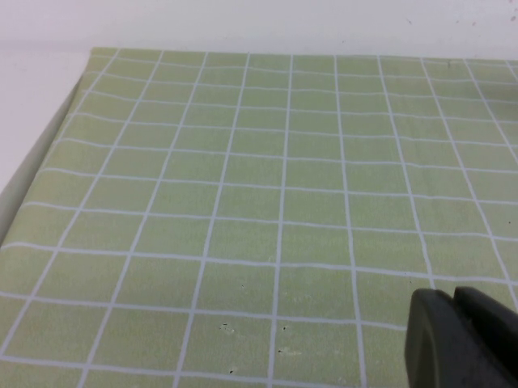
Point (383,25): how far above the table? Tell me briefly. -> Its height is 31 millimeters.
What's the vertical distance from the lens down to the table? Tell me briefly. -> The camera is at 243 millimeters.
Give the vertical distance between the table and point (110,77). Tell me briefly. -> It's 0 millimeters up.
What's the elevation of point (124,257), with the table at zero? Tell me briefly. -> Its height is 0 millimeters.
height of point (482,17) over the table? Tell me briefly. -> Its height is 42 millimeters.
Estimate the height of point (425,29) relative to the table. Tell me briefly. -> Its height is 27 millimeters.
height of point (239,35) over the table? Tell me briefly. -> It's 17 millimeters up.
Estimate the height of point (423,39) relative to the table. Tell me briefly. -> It's 16 millimeters up.
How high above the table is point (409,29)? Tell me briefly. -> Its height is 27 millimeters.
